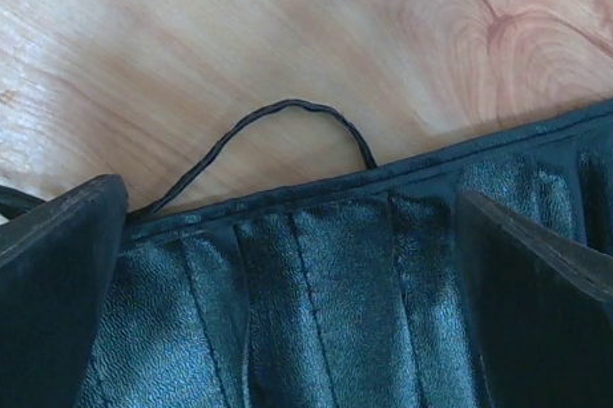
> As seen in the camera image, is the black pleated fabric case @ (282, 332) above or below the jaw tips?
Below.
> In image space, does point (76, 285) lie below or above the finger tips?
Below.
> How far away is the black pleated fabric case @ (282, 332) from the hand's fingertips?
1.7 in.
